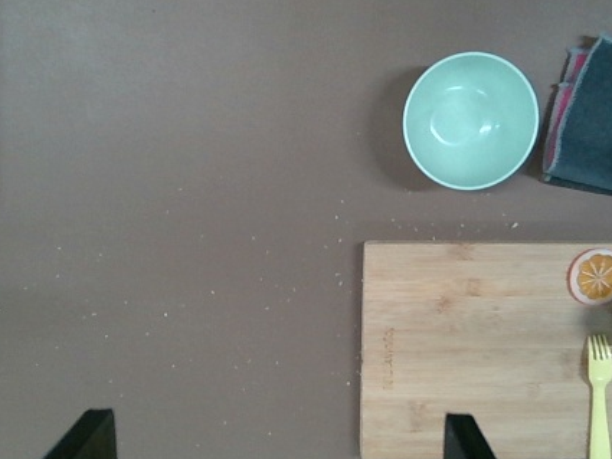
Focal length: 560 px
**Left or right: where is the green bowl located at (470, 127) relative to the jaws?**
right

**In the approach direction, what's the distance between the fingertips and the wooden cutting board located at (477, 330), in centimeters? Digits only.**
38.8

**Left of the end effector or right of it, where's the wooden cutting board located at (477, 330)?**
right

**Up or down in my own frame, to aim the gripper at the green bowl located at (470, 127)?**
up

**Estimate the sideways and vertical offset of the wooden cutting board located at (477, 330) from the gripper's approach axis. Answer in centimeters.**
17.1 to the right; 9.3 down

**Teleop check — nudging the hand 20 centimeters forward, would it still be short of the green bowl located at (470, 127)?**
Yep.

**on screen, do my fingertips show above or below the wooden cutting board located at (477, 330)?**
Below.

